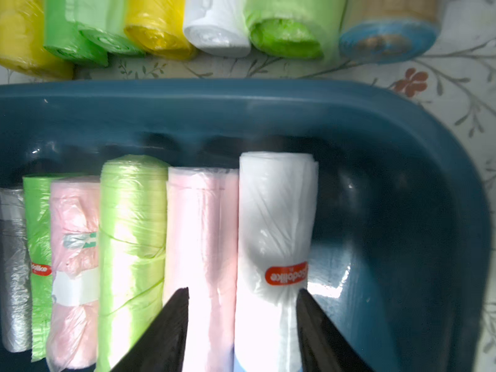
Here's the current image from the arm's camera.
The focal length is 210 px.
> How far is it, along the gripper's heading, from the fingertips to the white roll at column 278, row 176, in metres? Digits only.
0.039
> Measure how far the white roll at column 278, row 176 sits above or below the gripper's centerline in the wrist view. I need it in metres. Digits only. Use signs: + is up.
0.041
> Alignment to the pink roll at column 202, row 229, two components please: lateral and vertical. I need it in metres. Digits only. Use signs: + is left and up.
(0.025, 0.011)
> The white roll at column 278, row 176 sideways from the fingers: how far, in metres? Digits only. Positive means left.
-0.018
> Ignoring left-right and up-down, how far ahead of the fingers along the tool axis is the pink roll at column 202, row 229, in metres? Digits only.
0.035
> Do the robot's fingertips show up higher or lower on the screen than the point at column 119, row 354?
higher
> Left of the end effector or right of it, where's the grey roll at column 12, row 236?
left
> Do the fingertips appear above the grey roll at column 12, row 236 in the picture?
no
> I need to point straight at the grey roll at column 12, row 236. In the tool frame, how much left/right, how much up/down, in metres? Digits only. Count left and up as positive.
(0.208, -0.036)
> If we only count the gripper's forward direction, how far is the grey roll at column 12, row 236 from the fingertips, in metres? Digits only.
0.081
